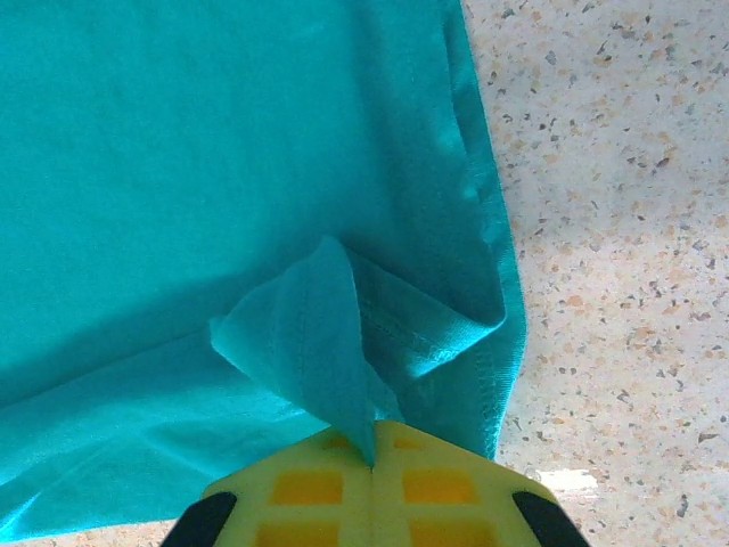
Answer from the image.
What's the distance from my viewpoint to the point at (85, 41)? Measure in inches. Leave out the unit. 5.9
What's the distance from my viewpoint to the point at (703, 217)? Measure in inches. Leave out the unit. 4.8
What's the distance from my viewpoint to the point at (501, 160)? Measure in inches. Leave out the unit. 5.2
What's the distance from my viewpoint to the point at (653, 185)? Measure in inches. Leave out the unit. 4.9
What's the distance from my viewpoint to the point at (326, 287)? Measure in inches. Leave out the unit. 5.2
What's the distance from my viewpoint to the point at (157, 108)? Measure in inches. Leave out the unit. 5.9
